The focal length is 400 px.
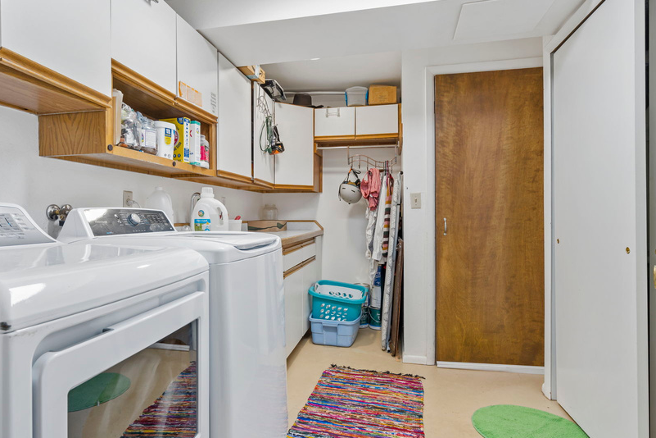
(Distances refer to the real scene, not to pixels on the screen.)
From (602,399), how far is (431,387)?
3.03 feet

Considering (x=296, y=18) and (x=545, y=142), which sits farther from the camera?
(x=545, y=142)

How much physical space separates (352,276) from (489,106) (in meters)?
1.95

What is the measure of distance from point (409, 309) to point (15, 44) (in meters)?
2.62

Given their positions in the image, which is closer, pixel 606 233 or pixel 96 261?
pixel 96 261

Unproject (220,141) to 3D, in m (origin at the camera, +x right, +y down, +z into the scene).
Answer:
(-0.61, -0.44, 2.25)

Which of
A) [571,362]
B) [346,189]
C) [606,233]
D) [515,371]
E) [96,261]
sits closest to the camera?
[96,261]

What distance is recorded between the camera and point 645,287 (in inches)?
61.3

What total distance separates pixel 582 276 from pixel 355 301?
167cm

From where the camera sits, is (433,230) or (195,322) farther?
(433,230)

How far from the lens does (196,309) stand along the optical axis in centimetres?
94

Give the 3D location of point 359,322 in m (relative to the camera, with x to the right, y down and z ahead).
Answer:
(0.26, 0.90, 3.43)

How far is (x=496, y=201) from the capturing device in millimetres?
2805

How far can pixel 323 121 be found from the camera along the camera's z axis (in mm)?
3658

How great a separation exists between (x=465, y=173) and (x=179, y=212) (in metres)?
1.92

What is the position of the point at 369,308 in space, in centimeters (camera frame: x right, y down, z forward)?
(38, 85, 373)

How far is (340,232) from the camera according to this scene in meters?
3.99

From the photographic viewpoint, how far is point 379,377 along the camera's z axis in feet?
8.45

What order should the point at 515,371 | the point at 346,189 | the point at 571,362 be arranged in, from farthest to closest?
the point at 346,189
the point at 515,371
the point at 571,362

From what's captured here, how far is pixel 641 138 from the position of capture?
1563mm

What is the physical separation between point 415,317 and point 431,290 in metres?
0.23

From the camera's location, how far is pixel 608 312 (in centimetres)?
175

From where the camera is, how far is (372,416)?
6.78ft
